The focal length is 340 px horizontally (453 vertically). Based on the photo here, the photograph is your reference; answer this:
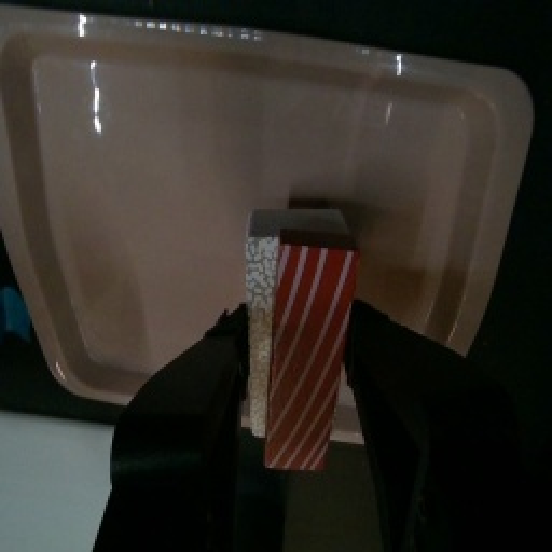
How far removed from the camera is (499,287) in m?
0.14

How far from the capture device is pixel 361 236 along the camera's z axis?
0.13 m
